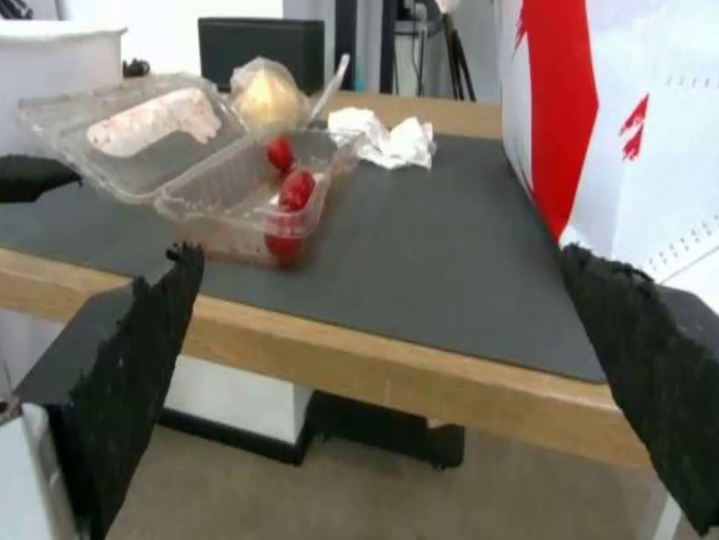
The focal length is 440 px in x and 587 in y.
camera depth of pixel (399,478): 46 inches
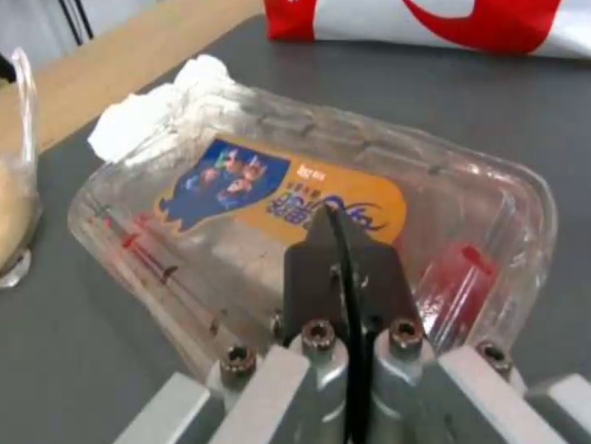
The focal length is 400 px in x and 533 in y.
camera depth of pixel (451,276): 7 inches
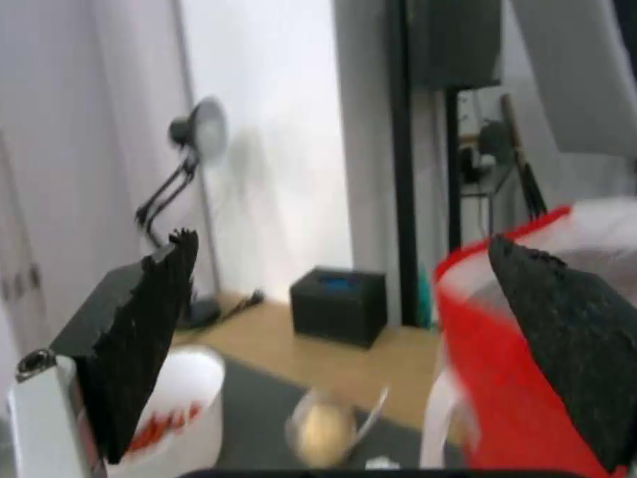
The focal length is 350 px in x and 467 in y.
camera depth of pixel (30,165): 40 inches
